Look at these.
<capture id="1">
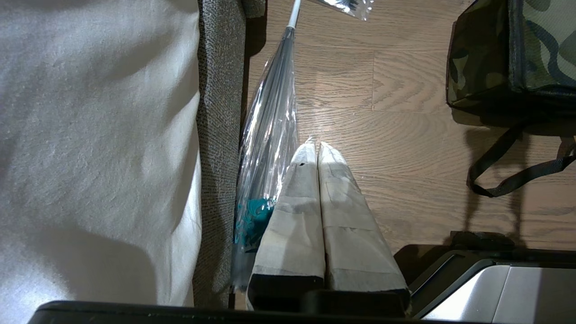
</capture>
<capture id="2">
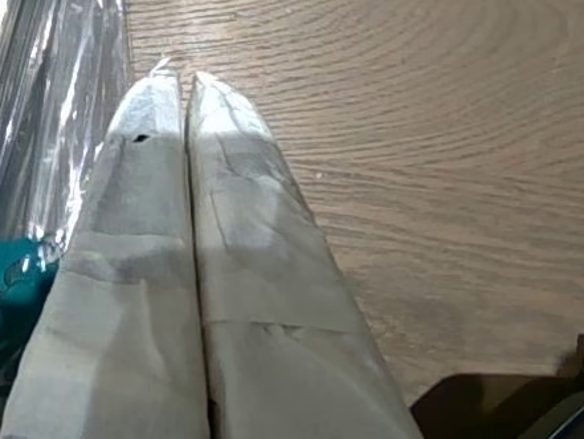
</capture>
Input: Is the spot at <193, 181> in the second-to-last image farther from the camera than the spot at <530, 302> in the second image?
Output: no
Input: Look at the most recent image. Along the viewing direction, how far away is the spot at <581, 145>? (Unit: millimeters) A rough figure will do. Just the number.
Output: 666
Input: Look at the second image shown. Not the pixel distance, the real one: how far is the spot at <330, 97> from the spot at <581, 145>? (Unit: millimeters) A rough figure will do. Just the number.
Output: 181
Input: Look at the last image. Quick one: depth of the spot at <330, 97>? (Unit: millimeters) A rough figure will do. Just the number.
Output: 632
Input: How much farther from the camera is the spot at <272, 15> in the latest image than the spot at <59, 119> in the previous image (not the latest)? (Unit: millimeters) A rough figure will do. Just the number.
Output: 497
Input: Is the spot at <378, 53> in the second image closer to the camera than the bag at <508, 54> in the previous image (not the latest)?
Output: no
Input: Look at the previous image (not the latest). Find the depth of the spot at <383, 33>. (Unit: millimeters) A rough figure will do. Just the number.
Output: 629
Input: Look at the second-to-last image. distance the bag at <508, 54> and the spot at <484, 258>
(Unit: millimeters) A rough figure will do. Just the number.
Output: 317
